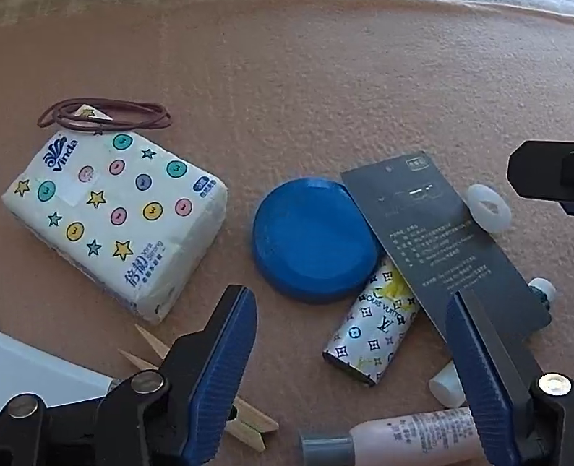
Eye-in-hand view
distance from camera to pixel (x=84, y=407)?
3.2 inches
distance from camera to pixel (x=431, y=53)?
9.6 inches
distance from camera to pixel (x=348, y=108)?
8.5 inches
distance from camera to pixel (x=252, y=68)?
8.6 inches
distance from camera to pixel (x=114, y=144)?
6.2 inches
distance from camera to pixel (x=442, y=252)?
6.7 inches
